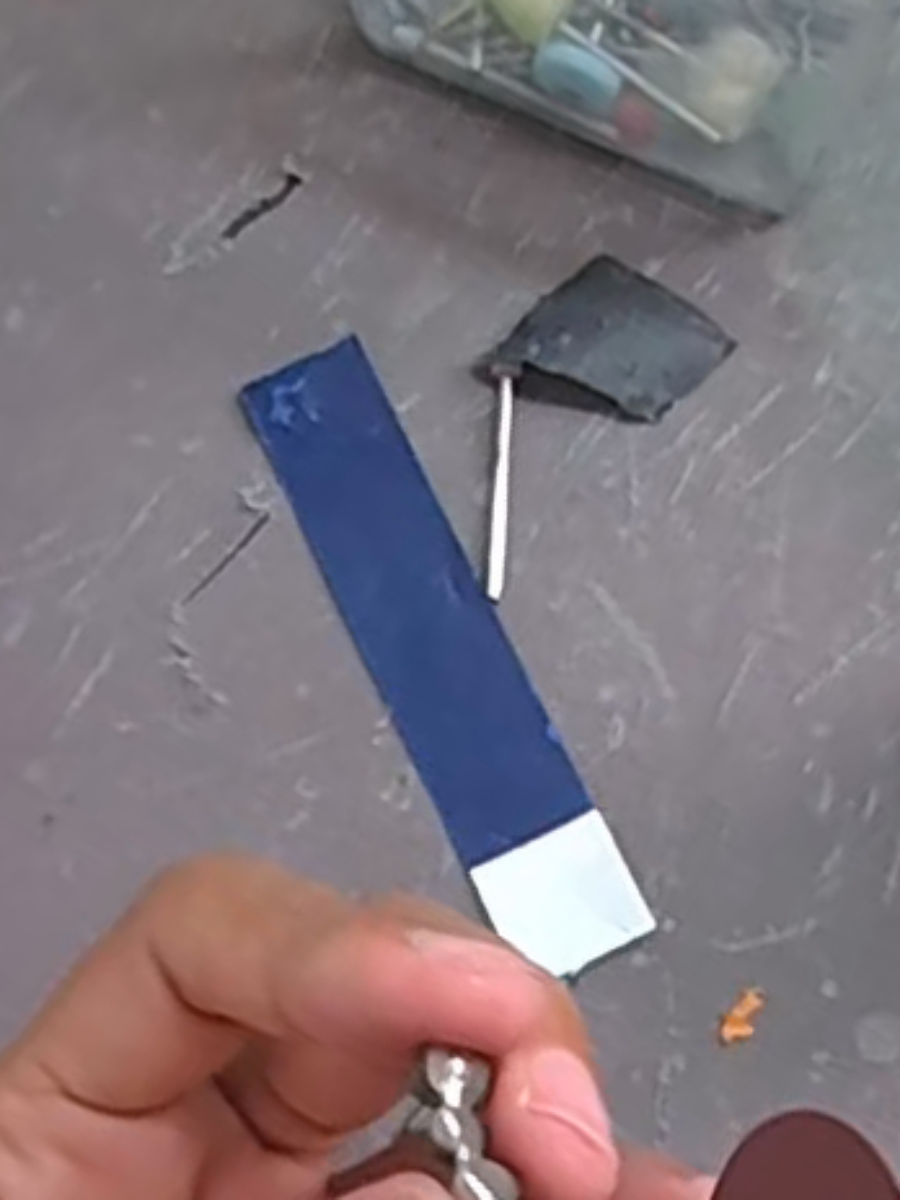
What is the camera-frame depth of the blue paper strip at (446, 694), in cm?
22.8
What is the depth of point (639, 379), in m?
0.235
